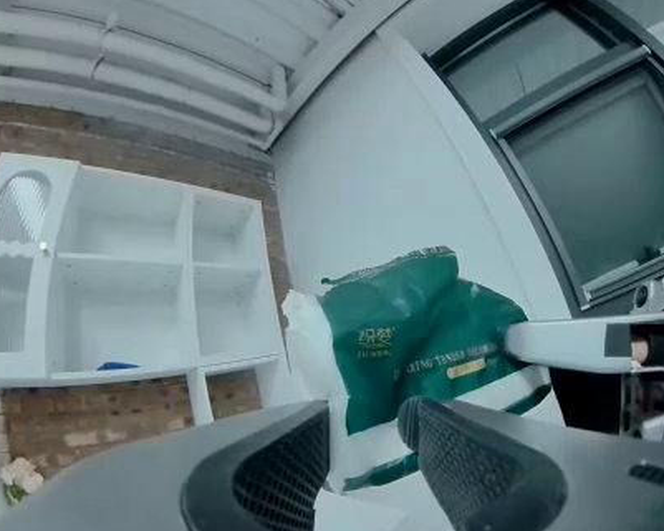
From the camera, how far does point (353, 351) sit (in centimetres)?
11.7

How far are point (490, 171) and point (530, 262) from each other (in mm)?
303

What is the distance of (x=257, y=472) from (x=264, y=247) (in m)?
0.97

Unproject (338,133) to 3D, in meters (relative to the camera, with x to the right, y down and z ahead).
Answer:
(0.019, -0.678, 1.211)

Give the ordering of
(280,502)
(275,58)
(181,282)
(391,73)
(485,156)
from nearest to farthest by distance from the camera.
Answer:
1. (280,502)
2. (485,156)
3. (181,282)
4. (391,73)
5. (275,58)

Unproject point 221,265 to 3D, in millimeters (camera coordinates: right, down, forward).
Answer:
(-377, -3, 837)

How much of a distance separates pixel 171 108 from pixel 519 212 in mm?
1593

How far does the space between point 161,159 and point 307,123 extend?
837 millimetres

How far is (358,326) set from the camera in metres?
0.12

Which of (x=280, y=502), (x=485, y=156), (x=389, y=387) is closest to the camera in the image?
(x=280, y=502)

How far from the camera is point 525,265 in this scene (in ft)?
1.80

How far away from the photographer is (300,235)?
136.9 cm

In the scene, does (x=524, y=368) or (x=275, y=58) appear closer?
(x=524, y=368)

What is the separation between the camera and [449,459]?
75 mm

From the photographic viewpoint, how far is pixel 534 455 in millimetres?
45

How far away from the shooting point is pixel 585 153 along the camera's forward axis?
633mm

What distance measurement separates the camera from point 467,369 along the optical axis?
0.12m

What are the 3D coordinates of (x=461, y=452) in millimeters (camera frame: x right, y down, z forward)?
(45, 68, 69)

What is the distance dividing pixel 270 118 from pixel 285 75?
13.30 inches

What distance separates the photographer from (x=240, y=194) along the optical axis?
4.643 feet

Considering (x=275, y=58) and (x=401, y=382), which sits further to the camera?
(x=275, y=58)

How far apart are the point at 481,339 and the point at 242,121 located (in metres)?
1.51

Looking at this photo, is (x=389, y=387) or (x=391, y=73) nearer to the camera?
(x=389, y=387)
